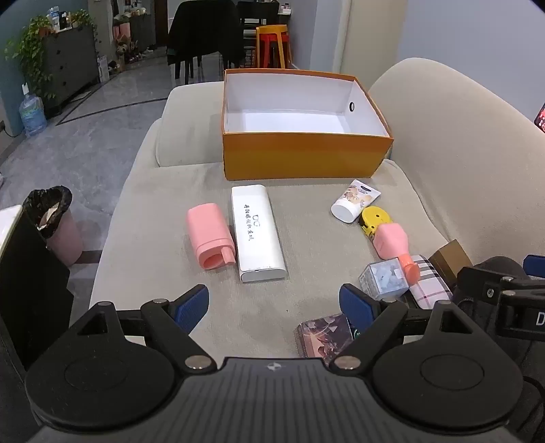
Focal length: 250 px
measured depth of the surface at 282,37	1.88m.
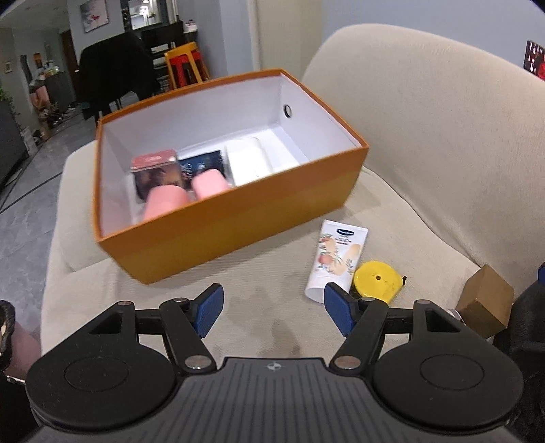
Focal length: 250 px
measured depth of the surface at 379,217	0.33m.
